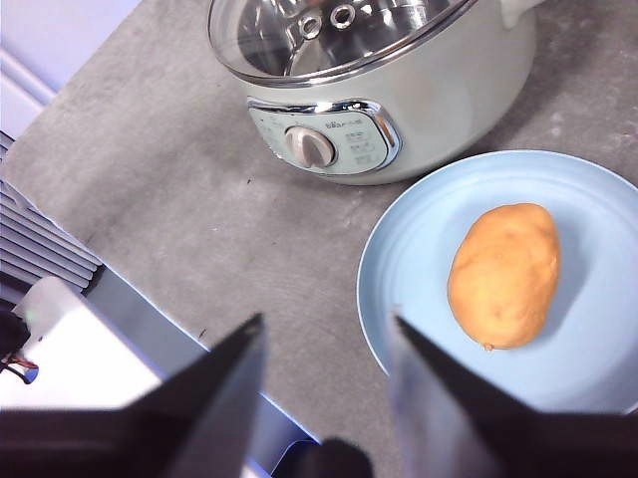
The distance between the camera and the point at (235, 51) comes out to 363 mm.
The distance between the camera and the point at (576, 325) comes out to 283 mm.
The distance between the camera and the point at (209, 53) comes out to 609 mm.
The distance between the camera and the point at (571, 56) comes out to 384 mm.
The distance between the camera and the point at (600, 368) comes out to 267 mm.
